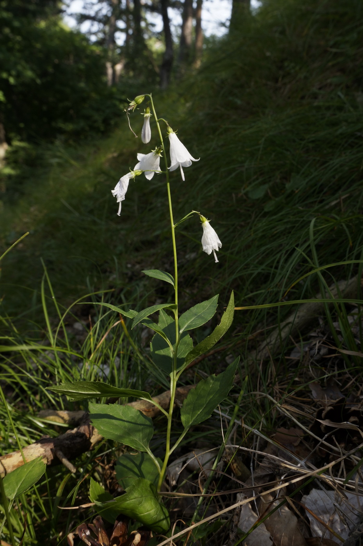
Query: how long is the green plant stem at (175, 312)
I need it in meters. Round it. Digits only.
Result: 0.49
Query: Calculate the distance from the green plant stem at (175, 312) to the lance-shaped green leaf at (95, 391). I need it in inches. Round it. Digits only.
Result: 5
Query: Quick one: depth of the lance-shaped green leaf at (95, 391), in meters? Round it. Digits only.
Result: 0.46
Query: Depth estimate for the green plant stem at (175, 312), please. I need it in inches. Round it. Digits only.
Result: 20
